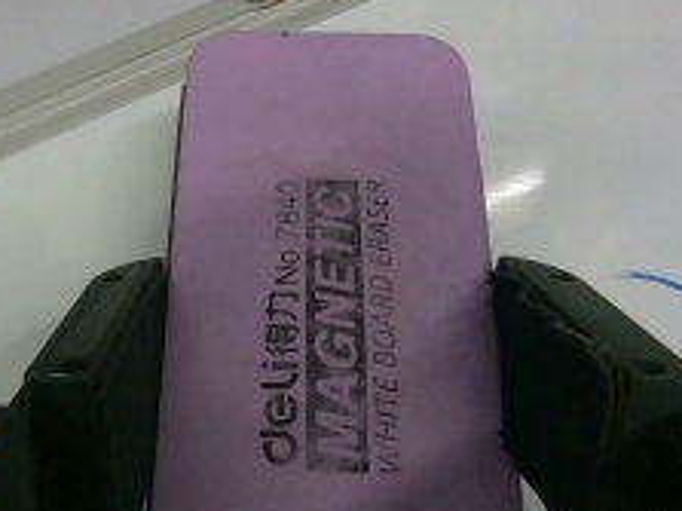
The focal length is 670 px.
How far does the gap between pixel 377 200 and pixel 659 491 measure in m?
0.050

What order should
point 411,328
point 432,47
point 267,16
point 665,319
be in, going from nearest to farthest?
point 411,328, point 432,47, point 665,319, point 267,16

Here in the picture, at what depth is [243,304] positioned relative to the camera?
89 mm

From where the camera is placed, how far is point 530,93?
157 mm

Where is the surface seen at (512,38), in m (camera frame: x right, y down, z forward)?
(0.039, -0.051, 0.163)

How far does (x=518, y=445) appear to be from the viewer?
0.085 meters

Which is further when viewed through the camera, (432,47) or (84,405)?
(432,47)

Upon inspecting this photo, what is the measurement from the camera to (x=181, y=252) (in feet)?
0.298

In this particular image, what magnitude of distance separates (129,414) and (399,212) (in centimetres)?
4.7

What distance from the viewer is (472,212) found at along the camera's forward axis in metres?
0.099

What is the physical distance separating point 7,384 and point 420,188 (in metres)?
0.085

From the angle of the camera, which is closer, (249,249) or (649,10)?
(249,249)

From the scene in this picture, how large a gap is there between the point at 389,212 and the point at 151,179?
65 millimetres

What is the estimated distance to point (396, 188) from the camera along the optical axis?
0.099 m

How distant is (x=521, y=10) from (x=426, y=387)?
11.4 centimetres

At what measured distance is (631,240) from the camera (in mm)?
142

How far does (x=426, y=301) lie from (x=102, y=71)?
0.334 ft

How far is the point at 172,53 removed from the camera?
0.154 metres

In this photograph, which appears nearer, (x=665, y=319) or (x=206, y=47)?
(x=206, y=47)

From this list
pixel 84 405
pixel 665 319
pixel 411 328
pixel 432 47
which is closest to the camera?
pixel 84 405

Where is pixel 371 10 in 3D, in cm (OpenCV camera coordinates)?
(0.7, -5.9, 16.4)

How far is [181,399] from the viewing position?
0.270 ft

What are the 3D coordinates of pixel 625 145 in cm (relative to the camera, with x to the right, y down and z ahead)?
(6.1, -2.3, 15.2)
